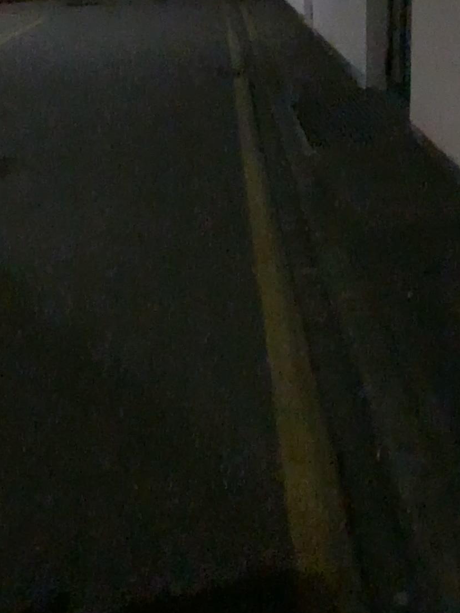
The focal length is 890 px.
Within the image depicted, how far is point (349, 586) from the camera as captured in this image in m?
1.99

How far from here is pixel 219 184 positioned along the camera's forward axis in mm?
4841

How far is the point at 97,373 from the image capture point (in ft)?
9.51

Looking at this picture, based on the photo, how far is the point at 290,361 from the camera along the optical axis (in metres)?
2.95

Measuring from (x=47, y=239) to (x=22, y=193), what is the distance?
788 millimetres

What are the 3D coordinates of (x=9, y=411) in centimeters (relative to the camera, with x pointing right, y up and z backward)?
(-67, -32, -269)

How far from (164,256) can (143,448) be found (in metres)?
1.56

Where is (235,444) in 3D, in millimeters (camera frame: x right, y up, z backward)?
(15, -382, -2485)

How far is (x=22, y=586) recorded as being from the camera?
196 centimetres

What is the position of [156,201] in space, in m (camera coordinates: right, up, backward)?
(-0.39, 0.55, -4.62)

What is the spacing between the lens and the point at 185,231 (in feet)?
13.8

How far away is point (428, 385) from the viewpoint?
2.70 m

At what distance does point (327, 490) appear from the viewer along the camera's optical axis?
2.29 metres

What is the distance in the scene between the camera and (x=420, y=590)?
1.90m

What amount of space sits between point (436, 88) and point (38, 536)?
3338 mm

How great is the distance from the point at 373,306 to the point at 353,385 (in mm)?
593
